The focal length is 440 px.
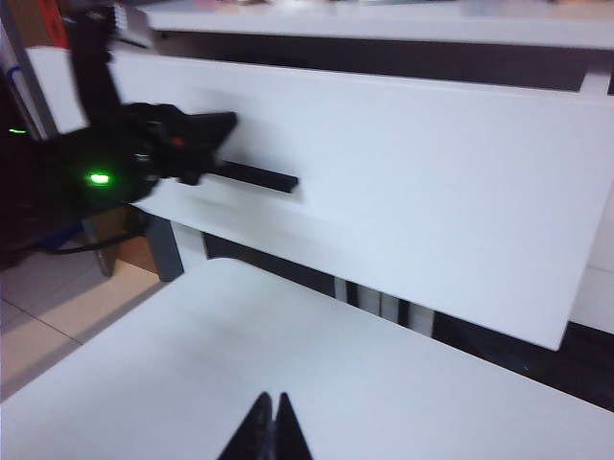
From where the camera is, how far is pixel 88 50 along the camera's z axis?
0.912 feet

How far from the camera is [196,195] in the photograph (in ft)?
1.697

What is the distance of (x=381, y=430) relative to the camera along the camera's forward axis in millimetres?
409

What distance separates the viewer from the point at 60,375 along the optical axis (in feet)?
1.597

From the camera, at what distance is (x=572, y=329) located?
452 mm

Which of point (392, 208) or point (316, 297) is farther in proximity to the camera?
point (316, 297)

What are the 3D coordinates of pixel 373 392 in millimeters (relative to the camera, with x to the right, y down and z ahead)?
(62, 167, 444)

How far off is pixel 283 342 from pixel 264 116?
0.854ft

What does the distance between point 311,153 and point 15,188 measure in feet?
0.742

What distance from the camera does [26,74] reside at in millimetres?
1471

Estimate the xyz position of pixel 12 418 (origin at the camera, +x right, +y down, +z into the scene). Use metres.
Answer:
(-0.305, 0.193, 0.442)

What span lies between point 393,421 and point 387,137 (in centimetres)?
26.6

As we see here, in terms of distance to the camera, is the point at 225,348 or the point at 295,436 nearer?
the point at 295,436

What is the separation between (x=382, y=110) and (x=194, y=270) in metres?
0.404

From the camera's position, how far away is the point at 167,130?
0.995 ft

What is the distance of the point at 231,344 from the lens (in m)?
0.510

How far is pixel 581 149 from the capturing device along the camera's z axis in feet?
0.933

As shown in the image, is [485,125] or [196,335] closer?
[485,125]

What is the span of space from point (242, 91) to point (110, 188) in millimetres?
156

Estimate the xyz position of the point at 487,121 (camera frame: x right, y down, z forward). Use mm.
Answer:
(122, -75, 305)

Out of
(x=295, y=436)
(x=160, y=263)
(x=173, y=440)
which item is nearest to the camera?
(x=295, y=436)

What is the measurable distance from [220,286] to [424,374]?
0.960 ft

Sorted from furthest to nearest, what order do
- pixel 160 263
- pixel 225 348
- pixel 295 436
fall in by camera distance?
pixel 160 263, pixel 225 348, pixel 295 436
